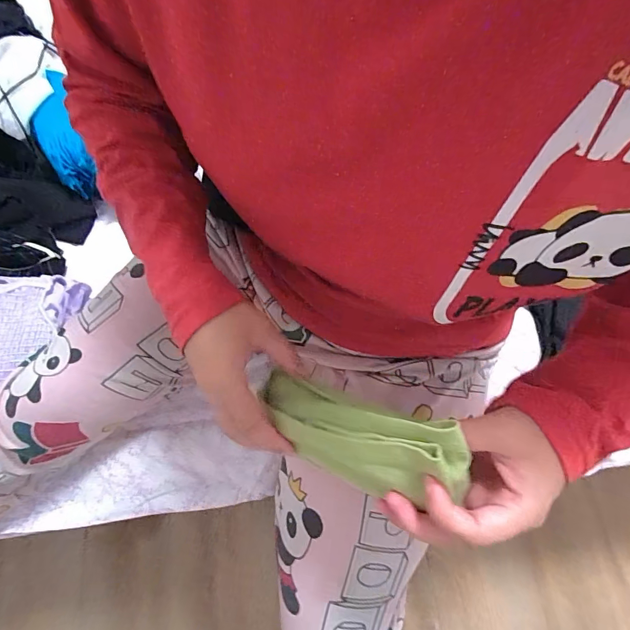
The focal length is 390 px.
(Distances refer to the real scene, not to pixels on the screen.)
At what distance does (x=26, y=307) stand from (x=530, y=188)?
0.548 metres

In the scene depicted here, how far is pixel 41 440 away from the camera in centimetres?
36.4

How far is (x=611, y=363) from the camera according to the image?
261 mm

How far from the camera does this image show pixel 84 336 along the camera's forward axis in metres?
0.381

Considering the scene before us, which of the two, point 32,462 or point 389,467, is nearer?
point 389,467

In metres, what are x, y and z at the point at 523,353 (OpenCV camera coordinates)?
(0.262, 0.052, 0.511)

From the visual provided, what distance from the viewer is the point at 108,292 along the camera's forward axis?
16.33 inches

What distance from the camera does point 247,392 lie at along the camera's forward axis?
27.8 centimetres

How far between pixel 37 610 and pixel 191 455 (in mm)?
604

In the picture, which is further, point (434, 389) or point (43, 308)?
point (43, 308)

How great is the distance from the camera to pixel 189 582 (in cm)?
72.4

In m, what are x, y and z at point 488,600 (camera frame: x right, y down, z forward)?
(0.333, 0.554, 0.751)

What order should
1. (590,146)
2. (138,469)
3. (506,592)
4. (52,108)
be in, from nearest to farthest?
(590,146), (138,469), (52,108), (506,592)

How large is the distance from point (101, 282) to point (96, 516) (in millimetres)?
347

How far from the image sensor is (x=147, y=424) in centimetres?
47.5

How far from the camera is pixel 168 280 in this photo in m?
0.273

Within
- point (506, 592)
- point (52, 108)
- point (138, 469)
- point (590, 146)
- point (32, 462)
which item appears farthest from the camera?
point (506, 592)

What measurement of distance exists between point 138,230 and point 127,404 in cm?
20.6

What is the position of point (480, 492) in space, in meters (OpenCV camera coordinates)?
(0.104, 0.114, 0.251)

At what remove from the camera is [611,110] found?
0.504 feet

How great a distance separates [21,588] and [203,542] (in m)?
0.357

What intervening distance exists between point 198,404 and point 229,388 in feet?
0.762

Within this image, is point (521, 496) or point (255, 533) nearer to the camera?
point (521, 496)
